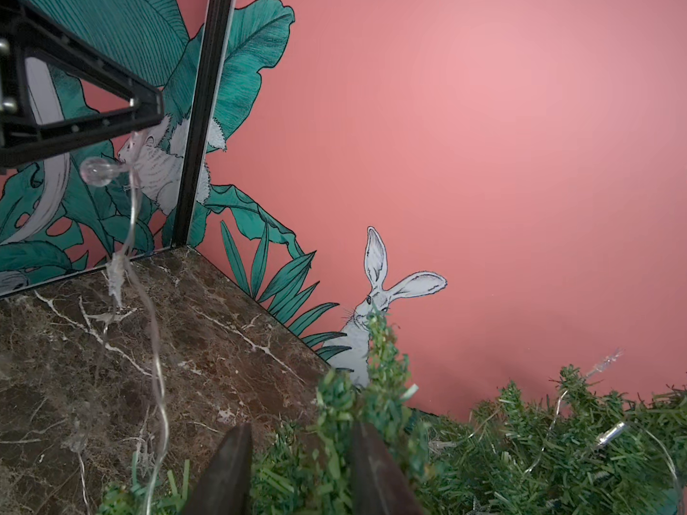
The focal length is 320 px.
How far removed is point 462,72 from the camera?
0.516 m

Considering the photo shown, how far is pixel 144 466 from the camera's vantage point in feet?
1.291

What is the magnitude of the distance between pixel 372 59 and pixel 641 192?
1.356 ft

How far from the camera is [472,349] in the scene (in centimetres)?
60.5

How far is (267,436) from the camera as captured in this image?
0.510 meters

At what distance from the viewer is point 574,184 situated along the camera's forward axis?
1.639ft

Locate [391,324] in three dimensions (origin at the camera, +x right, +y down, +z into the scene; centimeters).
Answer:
(8.9, 12.3, 65.5)

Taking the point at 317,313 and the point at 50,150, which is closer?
the point at 50,150

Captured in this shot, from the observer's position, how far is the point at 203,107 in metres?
0.689

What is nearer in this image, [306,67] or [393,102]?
[393,102]

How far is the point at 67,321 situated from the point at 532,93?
31.39 inches

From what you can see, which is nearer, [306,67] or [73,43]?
[73,43]

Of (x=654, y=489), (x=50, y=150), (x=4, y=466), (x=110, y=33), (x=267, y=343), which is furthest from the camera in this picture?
(x=267, y=343)

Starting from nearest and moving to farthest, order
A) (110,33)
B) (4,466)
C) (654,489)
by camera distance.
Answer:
(654,489) → (4,466) → (110,33)

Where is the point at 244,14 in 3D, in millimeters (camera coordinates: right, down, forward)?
(-200, -453, 621)

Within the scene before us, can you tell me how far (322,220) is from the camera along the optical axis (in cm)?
66.2

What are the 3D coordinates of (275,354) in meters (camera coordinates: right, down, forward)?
(-0.144, 0.188, 0.652)

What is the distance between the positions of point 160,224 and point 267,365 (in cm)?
45.0

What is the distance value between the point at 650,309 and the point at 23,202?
0.966 metres

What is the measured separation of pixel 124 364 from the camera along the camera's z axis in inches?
19.07

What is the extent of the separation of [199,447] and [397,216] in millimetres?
475

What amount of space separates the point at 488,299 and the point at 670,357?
21.8 cm

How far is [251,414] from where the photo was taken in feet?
1.723
